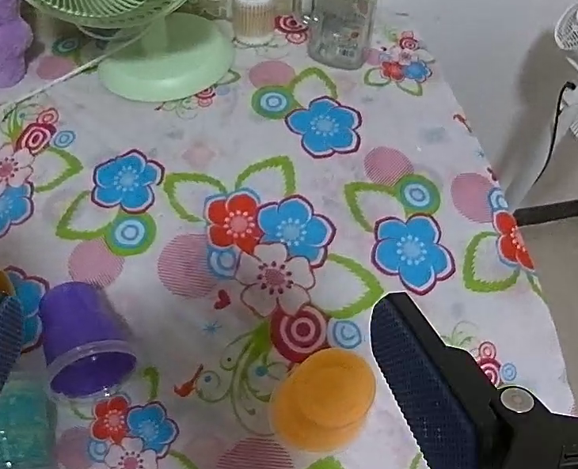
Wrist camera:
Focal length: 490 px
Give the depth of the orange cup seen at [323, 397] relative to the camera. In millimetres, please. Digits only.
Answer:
298
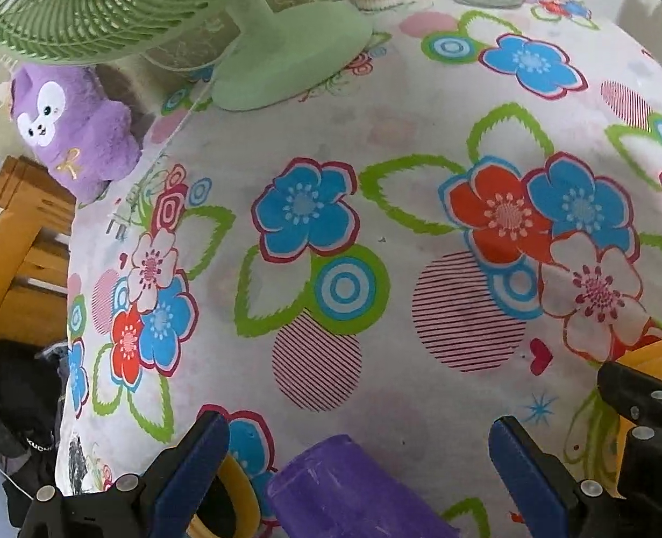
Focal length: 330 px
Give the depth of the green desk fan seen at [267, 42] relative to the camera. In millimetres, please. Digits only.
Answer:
267
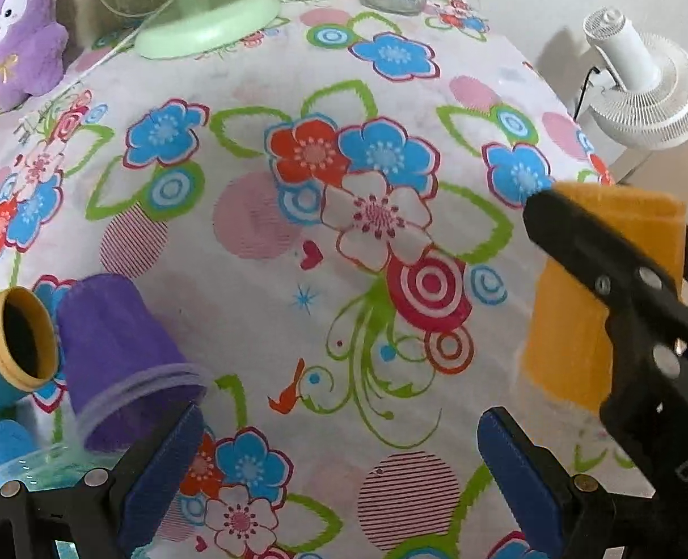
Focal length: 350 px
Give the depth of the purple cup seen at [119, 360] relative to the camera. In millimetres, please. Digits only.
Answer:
116
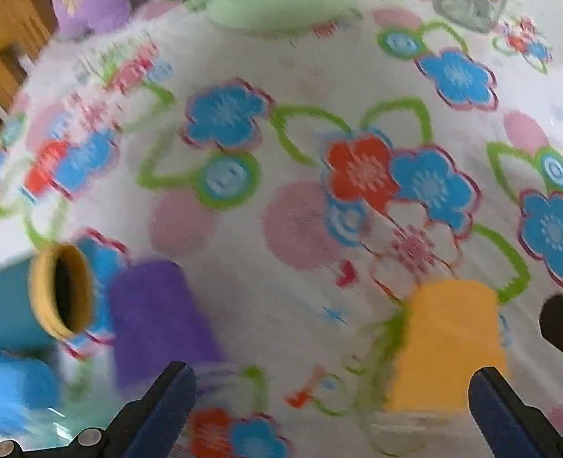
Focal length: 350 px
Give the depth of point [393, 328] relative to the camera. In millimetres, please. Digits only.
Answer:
207
